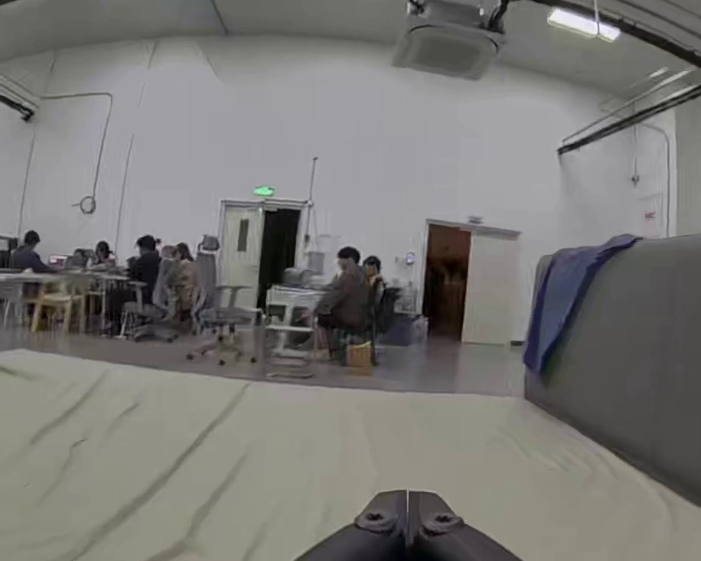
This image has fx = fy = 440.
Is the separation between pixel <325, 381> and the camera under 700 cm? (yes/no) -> yes
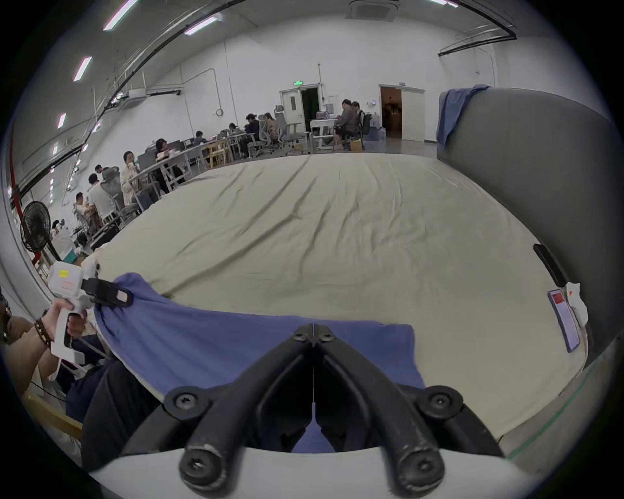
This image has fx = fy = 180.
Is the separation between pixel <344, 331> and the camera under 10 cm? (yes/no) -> no
